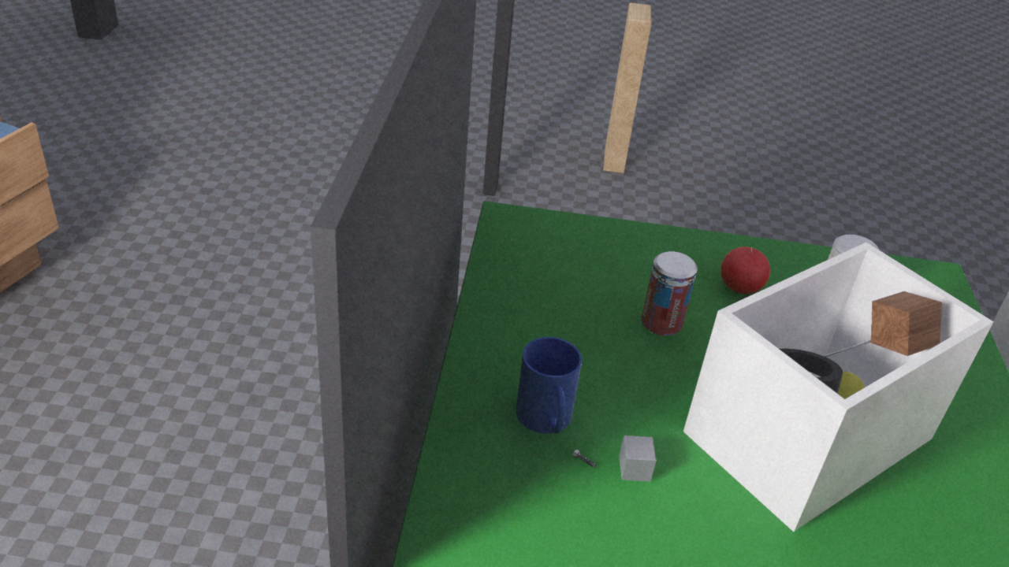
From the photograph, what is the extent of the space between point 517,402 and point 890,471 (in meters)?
0.518

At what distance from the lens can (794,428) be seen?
3.706 feet

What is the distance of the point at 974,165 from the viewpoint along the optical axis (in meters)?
3.470

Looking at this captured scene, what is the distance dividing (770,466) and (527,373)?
1.082 feet

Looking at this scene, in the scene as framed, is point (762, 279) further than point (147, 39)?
No

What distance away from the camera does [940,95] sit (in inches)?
154.69

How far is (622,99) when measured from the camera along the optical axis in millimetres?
3053

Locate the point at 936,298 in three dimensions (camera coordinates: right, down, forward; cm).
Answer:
(57.4, 1.9, 124.5)

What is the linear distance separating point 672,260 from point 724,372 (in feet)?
0.878

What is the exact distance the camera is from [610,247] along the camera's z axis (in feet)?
5.397

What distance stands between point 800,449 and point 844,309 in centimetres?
32.8

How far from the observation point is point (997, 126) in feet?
12.284

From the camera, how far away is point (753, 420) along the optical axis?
3.882 ft

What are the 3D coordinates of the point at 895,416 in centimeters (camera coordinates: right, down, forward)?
(48.9, 16.7, 117.5)

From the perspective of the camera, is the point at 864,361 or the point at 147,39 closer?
the point at 864,361

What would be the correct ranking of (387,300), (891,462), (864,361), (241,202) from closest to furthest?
(387,300)
(891,462)
(864,361)
(241,202)

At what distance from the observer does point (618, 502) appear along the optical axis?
3.945ft
